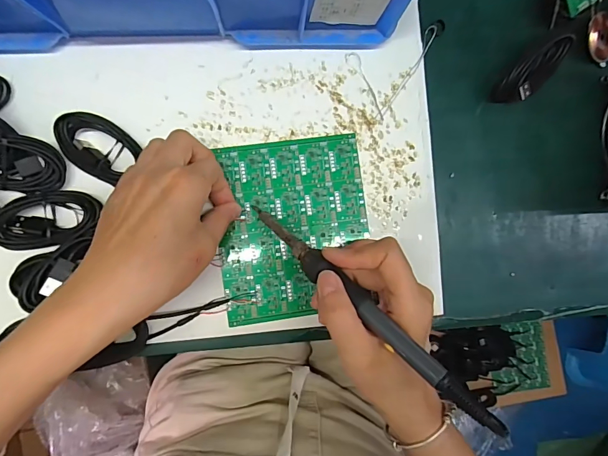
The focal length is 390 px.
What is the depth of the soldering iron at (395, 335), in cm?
26.0
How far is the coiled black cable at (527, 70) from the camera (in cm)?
33.0
